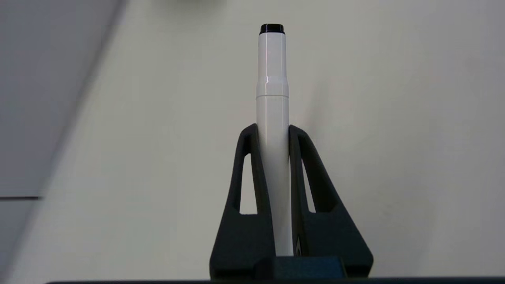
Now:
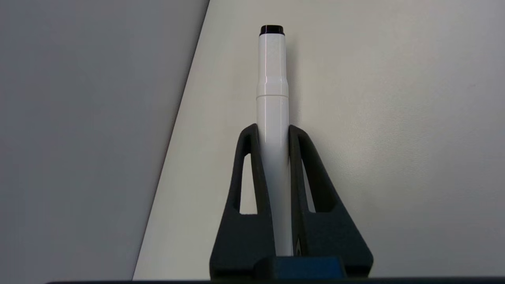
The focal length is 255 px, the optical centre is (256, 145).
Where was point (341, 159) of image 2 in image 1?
[160, 120]
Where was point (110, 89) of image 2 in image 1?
[36, 72]
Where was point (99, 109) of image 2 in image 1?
[28, 82]
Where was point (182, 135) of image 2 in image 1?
[84, 105]
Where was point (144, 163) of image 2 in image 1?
[56, 119]
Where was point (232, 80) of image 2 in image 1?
[117, 76]
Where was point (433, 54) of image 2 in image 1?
[200, 76]
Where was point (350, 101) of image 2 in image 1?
[168, 94]
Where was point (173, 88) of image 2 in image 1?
[80, 77]
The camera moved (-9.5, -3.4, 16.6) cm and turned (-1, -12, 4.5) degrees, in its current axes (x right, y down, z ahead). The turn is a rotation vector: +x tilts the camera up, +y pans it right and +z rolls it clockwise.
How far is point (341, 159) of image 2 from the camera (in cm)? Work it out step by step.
Match in image 1: (160, 120)
Lens distortion: small
Without the rotation = (160, 120) rotated by (1, 12, -4.5) degrees = (215, 122)
Parallax in x = 215 − 341 = -126 px
Pixels from centre = 215 − 256 = -41 px
Depth = (focal length × move right − pixels from centre × move ahead) / parallax = (255 × (-9.5) − (-41) × 16.6) / (-126) = (-2422.5 − (-680.6)) / (-126) = -1741.9 / (-126) = 13.8 cm
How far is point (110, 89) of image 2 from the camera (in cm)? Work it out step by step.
Match in image 1: (36, 72)
Lens distortion: small
Without the rotation = (36, 72) rotated by (1, 12, -4.5) degrees = (111, 91)
Parallax in y = 91 − 89 = 2 px, too small to triangulate
Depth by eye ≈ 15.6 cm
